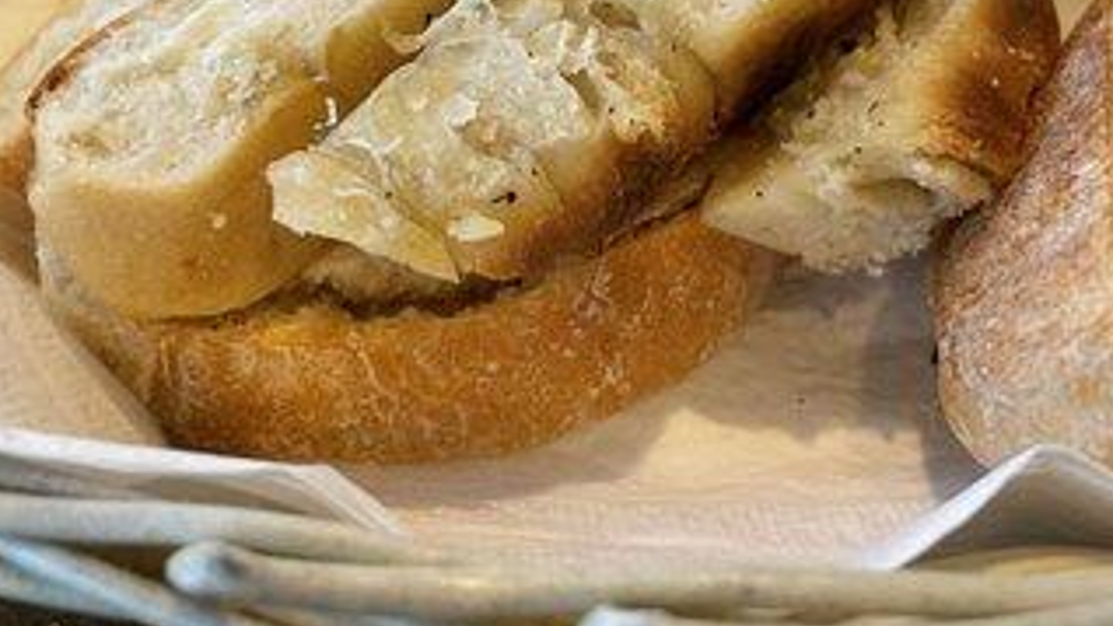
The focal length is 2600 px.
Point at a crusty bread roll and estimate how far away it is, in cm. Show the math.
Position in the image: (428, 354)
Opposite edges: (134, 389), (750, 306)
Size in pixels = sqrt((750 - 134)**2 + (389 - 306)**2) = 622 px
True size ~ 7.1 cm
Distance from the camera = focal length * true size / size in pixels = 2600 * 7.1 / 622 = 29.7 cm
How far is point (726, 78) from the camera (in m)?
0.296
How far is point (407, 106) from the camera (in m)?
0.285
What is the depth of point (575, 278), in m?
0.300
